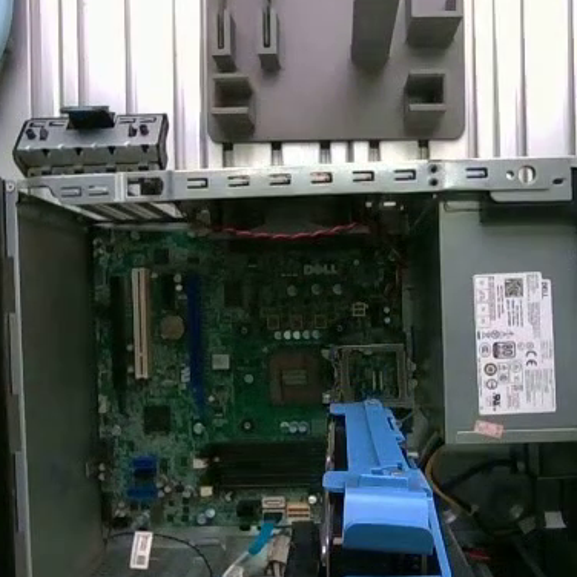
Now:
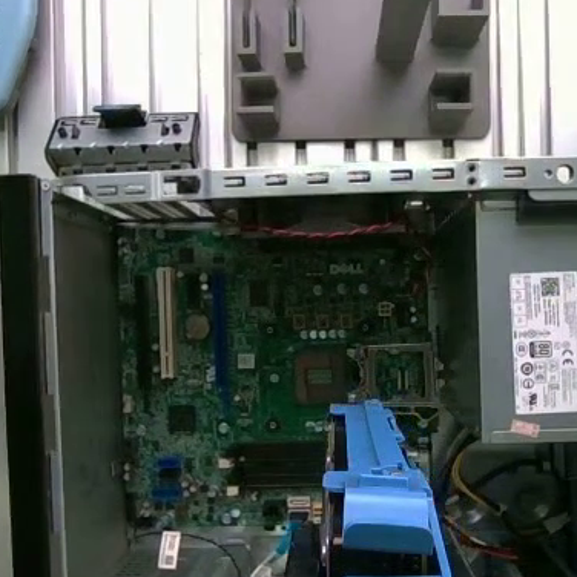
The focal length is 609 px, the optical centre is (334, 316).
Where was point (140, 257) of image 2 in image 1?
[115, 257]
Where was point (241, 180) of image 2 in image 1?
[204, 181]
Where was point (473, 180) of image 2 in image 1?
[435, 181]
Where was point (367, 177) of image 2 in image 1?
[329, 178]
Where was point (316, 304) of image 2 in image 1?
[290, 305]
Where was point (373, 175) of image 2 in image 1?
[335, 176]
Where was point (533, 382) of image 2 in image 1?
[496, 383]
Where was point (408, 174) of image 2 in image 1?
[370, 175]
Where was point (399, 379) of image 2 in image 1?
[374, 380]
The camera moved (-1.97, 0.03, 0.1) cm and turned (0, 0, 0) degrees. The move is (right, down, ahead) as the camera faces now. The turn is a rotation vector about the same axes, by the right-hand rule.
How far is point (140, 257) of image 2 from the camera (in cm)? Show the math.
In image 1: (115, 257)
Lens distortion: small
Without the rotation = (115, 257) rotated by (0, 0, 0) degrees = (115, 257)
Parallax in x = 115 − 140 = -25 px
Pixels from centre = 115 − 334 = -219 px
Depth = (focal length × move right − pixels from centre × move ahead) ÷ parallax = (609 × (-1.97) − (-219) × 0.1) ÷ (-25) = (-1199.73 − (-21.9)) ÷ (-25) = -1177.83 ÷ (-25) = 47.1 cm
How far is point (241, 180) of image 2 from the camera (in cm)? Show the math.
In image 1: (204, 181)
Lens distortion: small
Without the rotation = (204, 181) rotated by (0, 0, 0) degrees = (204, 181)
Parallax in x = 204 − 241 = -37 px
Pixels from centre = 204 − 334 = -130 px
Depth = (focal length × move right − pixels from centre × move ahead) ÷ parallax = (609 × (-1.97) − (-130) × 0.1) ÷ (-37) = (-1199.73 − (-13)) ÷ (-37) = -1186.73 ÷ (-37) = 32.1 cm
